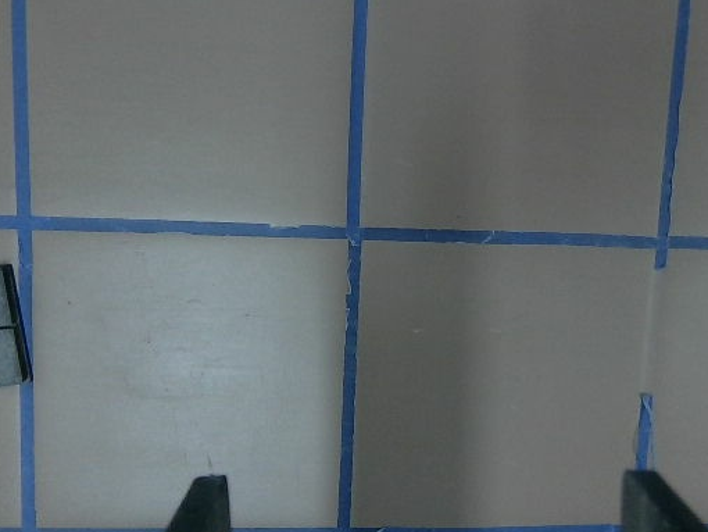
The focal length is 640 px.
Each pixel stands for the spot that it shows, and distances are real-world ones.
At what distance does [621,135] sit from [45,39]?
0.429 metres

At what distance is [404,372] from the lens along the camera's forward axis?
504 millimetres

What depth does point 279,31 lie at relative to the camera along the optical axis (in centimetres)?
46.6

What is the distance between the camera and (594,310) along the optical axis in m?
0.505

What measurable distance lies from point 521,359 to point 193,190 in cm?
28.3

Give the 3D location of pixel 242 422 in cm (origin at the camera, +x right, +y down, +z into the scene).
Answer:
(-8.6, 12.1, 50.2)

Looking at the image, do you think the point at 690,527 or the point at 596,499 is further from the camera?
the point at 596,499

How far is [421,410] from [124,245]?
0.849 ft

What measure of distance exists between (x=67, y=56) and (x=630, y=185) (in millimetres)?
429

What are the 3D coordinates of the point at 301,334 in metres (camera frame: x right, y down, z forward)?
(-0.040, 0.052, 0.496)

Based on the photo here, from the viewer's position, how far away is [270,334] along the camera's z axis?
0.494 m

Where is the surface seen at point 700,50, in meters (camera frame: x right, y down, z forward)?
(0.265, -0.165, 0.482)

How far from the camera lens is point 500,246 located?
0.494m

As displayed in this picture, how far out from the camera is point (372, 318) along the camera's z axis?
1.630 feet

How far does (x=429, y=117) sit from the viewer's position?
1.572ft

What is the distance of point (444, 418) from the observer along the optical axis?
510 mm

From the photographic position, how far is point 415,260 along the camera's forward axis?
49.3 cm

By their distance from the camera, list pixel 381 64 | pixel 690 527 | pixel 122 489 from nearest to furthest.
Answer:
1. pixel 690 527
2. pixel 381 64
3. pixel 122 489

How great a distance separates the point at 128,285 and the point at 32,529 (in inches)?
8.09

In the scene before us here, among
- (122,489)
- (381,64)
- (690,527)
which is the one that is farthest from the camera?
(122,489)

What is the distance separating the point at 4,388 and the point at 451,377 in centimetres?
33.8

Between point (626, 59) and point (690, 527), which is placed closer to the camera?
point (690, 527)
